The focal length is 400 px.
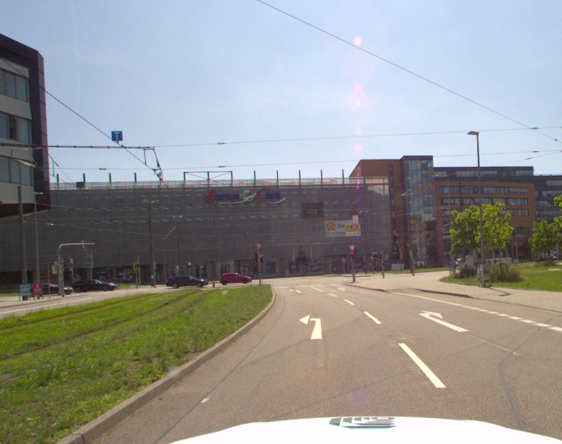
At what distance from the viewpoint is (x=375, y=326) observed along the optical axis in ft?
32.4

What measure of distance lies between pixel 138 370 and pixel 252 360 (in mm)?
1715

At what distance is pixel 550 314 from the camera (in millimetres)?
9922

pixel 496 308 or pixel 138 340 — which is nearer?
pixel 138 340

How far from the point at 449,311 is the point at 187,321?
322 inches

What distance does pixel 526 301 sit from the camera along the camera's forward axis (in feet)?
43.2

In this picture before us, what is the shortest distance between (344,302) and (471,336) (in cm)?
1059

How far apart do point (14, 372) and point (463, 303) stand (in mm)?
13593

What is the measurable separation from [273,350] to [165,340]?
3.01 metres

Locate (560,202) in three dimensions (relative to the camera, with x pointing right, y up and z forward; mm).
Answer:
(12703, 944, 16482)

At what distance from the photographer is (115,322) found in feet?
46.7

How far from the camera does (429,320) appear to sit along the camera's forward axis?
10345 mm

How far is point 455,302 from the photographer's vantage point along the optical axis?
50.5 ft

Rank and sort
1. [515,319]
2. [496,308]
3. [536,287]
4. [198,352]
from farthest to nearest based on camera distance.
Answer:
[536,287]
[496,308]
[515,319]
[198,352]

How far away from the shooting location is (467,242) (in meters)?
30.0

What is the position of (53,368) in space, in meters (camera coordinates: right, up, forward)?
(-3.31, -2.20, 6.58)

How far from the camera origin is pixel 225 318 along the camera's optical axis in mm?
12666

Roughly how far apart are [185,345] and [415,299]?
41.9 ft

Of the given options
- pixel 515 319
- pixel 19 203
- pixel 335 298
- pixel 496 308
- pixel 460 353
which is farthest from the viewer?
pixel 19 203

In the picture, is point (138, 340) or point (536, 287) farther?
point (536, 287)

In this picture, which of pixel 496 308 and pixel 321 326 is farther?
pixel 496 308

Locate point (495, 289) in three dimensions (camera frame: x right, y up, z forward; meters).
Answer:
(10.79, -3.30, 18.37)

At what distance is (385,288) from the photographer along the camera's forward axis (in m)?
26.6
